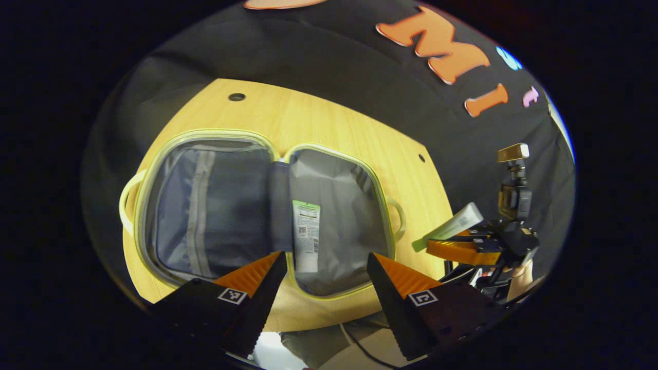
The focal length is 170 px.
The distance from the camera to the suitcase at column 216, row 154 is 27 centimetres.
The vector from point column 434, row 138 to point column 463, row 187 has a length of 53 centimetres.
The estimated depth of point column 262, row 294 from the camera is 8 centimetres.
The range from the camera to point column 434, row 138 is 71 centimetres.
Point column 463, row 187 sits 89 centimetres from the camera.
